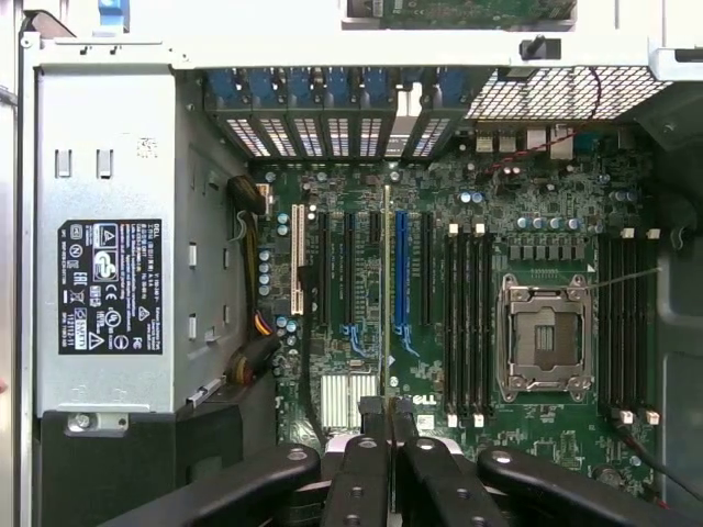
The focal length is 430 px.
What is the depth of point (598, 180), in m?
0.351
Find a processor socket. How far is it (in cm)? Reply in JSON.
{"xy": [545, 323], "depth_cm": 34.7}
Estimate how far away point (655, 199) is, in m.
0.350
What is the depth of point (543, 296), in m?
0.346
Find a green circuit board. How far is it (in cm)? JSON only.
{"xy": [367, 354], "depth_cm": 35.1}
